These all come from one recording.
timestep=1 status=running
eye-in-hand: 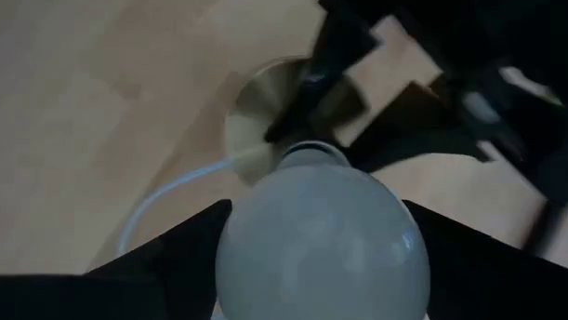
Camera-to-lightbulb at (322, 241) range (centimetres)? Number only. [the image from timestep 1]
7.2

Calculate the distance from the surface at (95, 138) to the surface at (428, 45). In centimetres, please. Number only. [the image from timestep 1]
21.9

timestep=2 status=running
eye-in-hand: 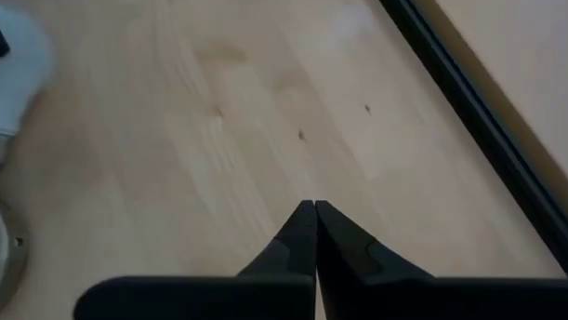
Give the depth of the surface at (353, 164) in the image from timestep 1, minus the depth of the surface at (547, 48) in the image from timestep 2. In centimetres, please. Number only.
-20.7

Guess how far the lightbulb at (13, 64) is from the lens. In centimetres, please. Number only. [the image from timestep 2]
21.4

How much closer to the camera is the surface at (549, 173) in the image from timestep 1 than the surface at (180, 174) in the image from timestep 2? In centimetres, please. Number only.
9.3

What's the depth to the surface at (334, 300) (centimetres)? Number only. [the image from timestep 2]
7.6

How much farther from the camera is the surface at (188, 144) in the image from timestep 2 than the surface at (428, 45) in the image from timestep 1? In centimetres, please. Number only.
10.7

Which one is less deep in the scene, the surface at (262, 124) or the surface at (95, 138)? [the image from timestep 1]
surface at (262, 124)

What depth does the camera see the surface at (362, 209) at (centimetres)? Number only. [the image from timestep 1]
7.4

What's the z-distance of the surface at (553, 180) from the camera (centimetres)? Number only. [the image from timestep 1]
12.6

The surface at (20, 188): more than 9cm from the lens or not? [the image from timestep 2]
Yes

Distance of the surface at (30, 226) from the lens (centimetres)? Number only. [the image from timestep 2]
18.6

